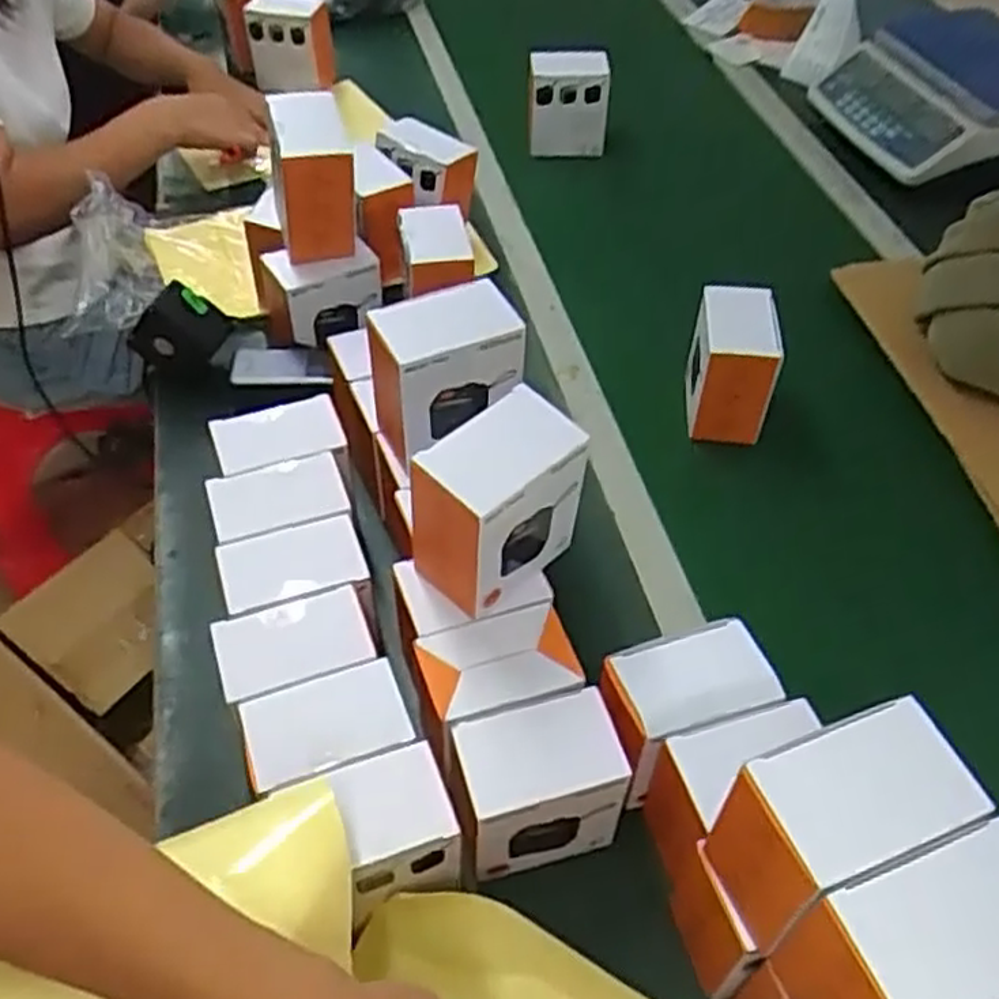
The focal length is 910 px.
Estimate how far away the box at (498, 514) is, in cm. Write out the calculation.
Opposite edges: (415, 569), (588, 436)
True size ≈ 14.4 cm
Size in pixels = √((588 − 415)² + (569 − 436)²) = 218 px
Distance from the camera = focal length × true size / size in pixels = 910 × 14.4 / 218 = 60.1 cm
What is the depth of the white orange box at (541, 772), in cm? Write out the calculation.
Opposite edges: (465, 822), (631, 773)
True size ≈ 11.3 cm
Size in pixels = √((631 − 465)² + (822 − 773)²) = 173 px
Distance from the camera = focal length × true size / size in pixels = 910 × 11.3 / 173 = 59.4 cm
